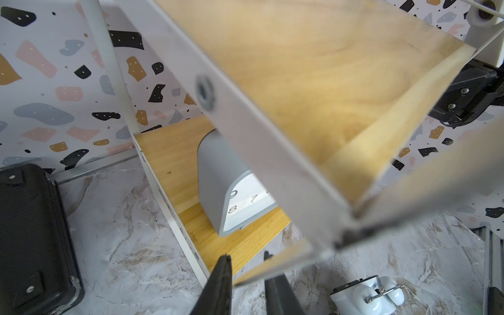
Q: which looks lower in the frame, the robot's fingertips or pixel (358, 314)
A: pixel (358, 314)
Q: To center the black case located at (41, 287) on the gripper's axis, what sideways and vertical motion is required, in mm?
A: left: 235 mm, down: 118 mm
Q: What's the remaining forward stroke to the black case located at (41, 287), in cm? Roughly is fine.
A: 6 cm
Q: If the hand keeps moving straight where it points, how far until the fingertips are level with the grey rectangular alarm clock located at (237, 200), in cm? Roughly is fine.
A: 5 cm
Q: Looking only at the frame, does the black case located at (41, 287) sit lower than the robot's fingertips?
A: yes
